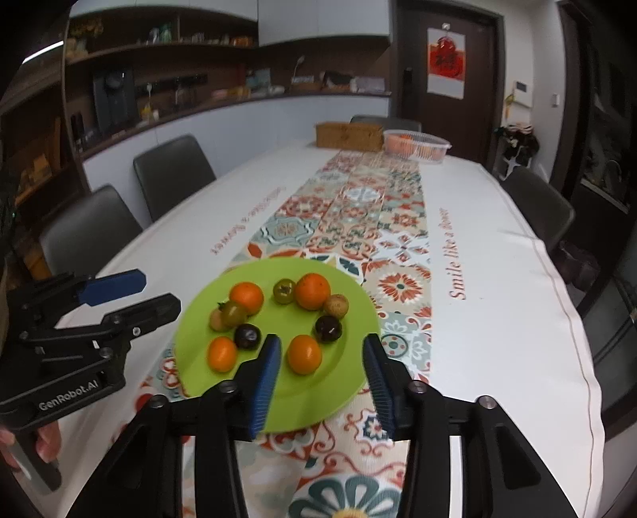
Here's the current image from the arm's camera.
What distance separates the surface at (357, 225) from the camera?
42 centimeters

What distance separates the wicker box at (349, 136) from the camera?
82 centimeters

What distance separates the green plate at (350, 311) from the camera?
26 centimeters

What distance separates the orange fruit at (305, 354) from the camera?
21 centimeters

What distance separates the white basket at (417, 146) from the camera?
74 centimeters

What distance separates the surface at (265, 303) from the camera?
28 centimeters

